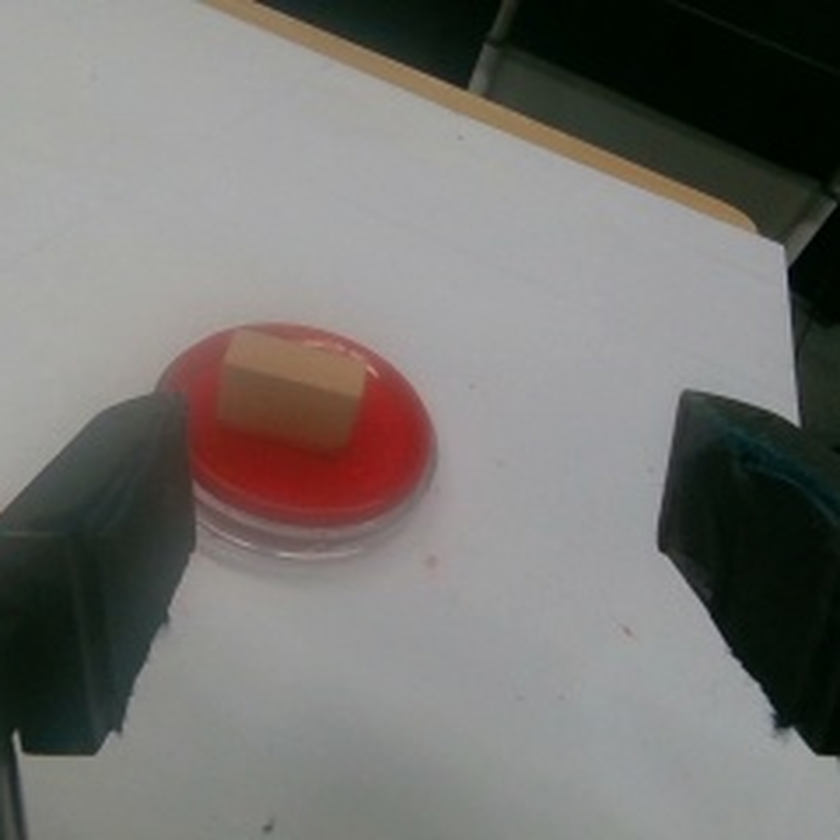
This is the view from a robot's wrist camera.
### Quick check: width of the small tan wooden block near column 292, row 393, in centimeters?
Maybe 2.4 centimeters.

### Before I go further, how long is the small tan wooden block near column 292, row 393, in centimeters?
Roughly 3.5 centimeters at its longest.

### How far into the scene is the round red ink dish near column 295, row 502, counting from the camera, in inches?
7.4 inches from the camera.

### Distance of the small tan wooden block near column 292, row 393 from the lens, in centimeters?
Estimated at 18.9 centimeters.

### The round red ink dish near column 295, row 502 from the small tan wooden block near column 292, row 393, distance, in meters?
Approximately 0.027 meters.

